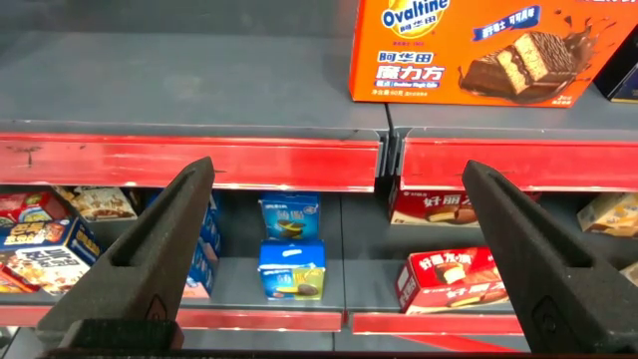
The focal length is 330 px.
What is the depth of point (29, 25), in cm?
33.6
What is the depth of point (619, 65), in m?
0.246
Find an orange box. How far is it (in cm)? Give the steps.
Pixel: (496, 53)
Opposite edges: (353, 53), (611, 53)
Span in the image = 611 - 353 = 258 px
Real span ≈ 17.4 cm
Distance from the camera = focal length × real span / span in the image = 330 × 17.4 / 258 = 22.3 cm
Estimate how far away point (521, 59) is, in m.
0.224
